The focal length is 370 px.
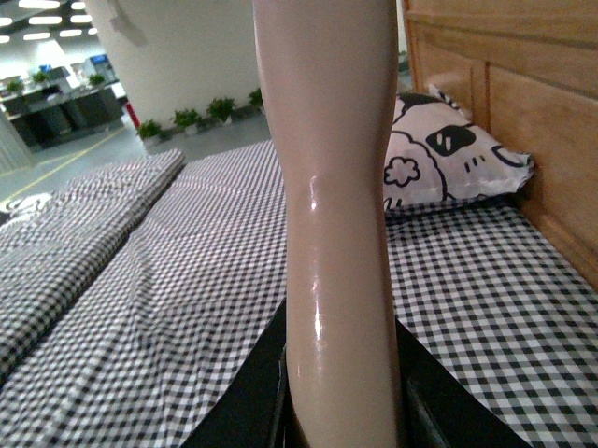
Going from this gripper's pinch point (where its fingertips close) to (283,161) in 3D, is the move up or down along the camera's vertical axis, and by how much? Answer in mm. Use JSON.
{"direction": "up", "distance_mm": 40}

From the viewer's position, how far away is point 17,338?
0.73 metres

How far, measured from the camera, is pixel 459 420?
63 mm

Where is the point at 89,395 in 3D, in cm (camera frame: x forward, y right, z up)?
(60.8, -34.6, -27.6)

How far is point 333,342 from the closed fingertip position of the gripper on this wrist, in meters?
0.03

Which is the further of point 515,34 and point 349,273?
point 515,34

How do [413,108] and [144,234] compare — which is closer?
[413,108]

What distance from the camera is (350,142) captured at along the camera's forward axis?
0.09 metres

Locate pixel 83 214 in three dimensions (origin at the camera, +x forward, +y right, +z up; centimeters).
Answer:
(123.3, -71.9, 4.7)

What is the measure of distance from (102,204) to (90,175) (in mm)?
434

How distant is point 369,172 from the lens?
8.8cm

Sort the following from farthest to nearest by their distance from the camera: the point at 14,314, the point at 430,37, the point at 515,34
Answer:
1. the point at 430,37
2. the point at 14,314
3. the point at 515,34

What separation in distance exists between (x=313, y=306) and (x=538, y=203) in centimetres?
70.2

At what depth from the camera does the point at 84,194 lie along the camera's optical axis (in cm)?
140.5

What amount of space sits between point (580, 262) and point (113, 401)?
73.7 centimetres

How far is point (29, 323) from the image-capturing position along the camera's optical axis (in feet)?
2.52

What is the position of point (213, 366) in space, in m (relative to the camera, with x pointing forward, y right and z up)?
(0.586, -0.135, -0.218)

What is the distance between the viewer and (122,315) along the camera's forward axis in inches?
30.33

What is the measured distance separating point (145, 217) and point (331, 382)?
1304mm

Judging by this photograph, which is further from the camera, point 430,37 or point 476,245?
point 430,37

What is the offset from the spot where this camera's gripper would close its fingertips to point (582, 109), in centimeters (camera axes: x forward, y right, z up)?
(38.6, 36.6, 17.9)

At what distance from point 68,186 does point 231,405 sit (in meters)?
1.76

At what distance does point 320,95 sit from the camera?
0.09m

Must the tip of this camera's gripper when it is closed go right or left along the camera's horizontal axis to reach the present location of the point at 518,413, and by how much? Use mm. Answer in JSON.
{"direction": "right", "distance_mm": 228}

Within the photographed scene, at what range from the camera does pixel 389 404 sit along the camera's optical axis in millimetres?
70

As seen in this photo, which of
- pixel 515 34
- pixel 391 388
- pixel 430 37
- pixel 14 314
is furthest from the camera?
pixel 430 37

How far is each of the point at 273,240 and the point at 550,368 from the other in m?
0.59
